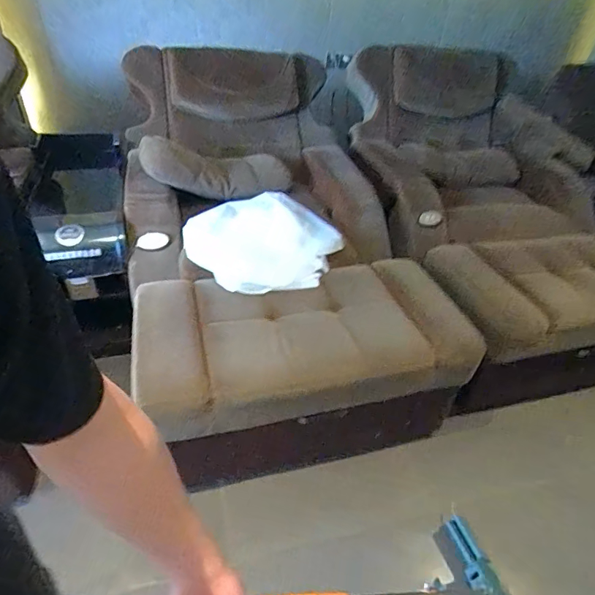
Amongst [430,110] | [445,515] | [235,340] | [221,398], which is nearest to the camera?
[221,398]

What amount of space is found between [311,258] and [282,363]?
0.42m

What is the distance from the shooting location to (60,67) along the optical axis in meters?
2.11

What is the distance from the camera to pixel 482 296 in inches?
53.88

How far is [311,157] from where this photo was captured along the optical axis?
1746mm

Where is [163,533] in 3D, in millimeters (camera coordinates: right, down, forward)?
(-131, 230, 406)

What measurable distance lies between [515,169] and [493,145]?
163 mm

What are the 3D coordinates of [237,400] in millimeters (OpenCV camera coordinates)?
(-140, 241, 979)

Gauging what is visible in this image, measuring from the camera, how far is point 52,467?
1.189 ft

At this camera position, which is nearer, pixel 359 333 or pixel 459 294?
pixel 359 333

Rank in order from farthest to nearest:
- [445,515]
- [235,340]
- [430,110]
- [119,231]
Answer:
[430,110]
[119,231]
[445,515]
[235,340]

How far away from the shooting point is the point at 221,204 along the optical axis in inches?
59.82

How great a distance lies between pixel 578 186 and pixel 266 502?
215.8 centimetres

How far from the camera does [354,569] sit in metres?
1.13

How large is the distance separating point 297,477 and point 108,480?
3.499ft

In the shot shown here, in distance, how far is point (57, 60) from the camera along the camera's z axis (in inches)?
82.15

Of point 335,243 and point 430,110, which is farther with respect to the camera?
point 430,110

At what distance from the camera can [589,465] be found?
1.29 meters

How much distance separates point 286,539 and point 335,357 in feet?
1.87

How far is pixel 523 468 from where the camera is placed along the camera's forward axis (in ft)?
4.32

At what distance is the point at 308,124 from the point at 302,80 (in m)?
0.19

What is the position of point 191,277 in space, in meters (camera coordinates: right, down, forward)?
(-0.318, -0.061, 1.255)
